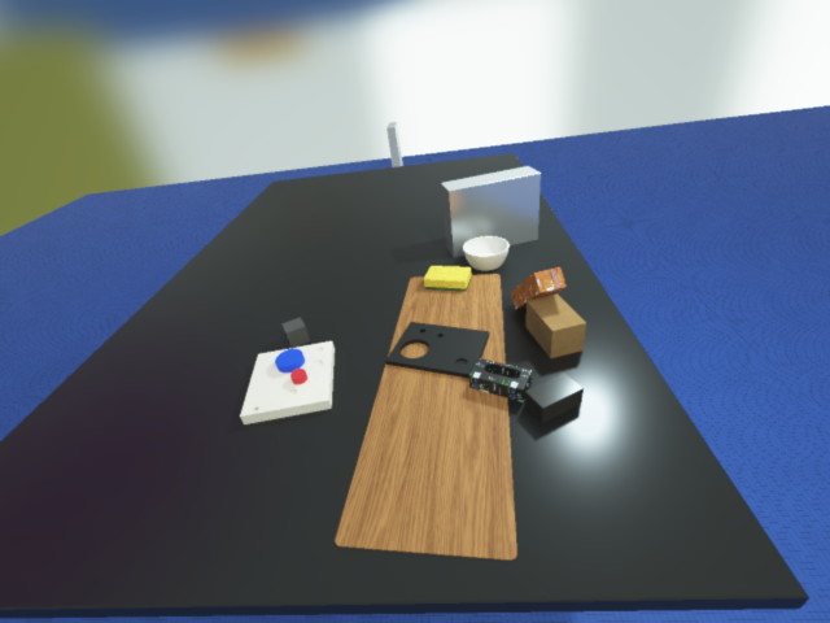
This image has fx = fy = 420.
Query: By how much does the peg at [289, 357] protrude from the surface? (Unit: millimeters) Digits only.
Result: 15
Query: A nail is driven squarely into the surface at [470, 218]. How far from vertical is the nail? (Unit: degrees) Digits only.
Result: 90
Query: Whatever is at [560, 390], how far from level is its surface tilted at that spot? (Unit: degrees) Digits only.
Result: 1
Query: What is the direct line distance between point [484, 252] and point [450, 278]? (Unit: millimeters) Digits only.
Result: 180
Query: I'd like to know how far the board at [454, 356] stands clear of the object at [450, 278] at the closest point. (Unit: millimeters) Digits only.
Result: 138
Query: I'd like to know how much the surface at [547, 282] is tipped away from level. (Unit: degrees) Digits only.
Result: 47
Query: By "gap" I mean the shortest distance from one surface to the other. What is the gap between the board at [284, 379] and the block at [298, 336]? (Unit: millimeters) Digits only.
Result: 25
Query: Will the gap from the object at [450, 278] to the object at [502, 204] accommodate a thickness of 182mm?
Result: No.
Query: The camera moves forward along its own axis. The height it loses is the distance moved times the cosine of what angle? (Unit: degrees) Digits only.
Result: 56
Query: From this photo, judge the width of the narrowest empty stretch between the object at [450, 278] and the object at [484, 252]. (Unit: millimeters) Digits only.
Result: 29
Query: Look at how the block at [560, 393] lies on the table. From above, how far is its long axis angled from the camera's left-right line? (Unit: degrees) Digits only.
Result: 25
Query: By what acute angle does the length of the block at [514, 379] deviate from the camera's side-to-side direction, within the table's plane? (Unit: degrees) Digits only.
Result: 28
